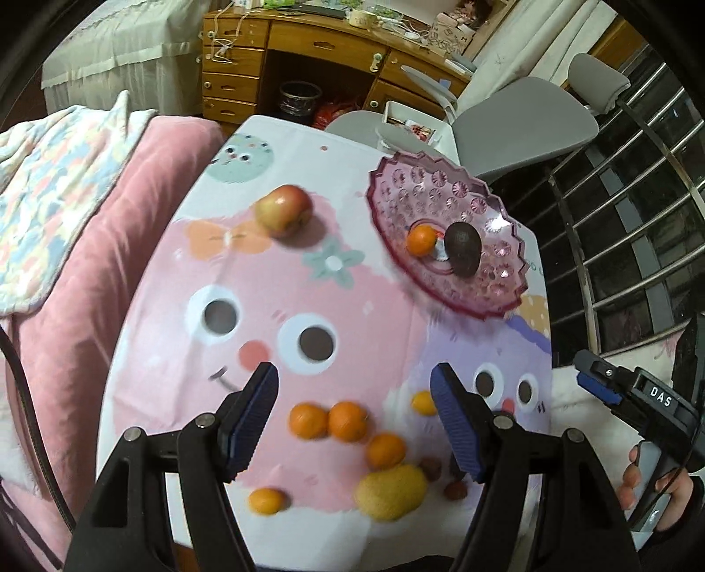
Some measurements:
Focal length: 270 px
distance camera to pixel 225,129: 1150 millimetres
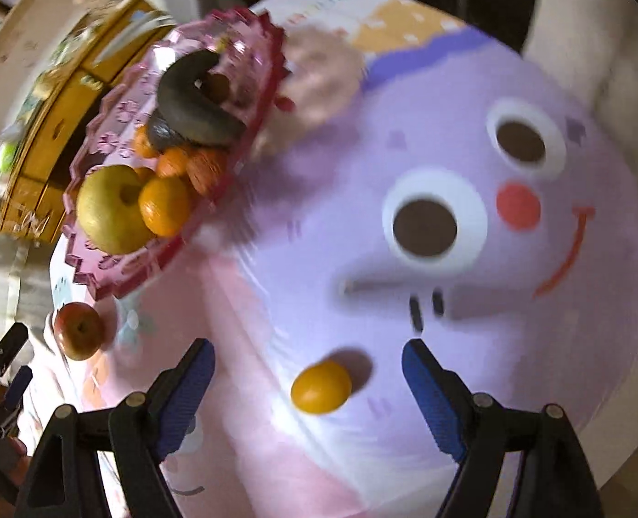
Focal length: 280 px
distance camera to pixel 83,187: 149 millimetres
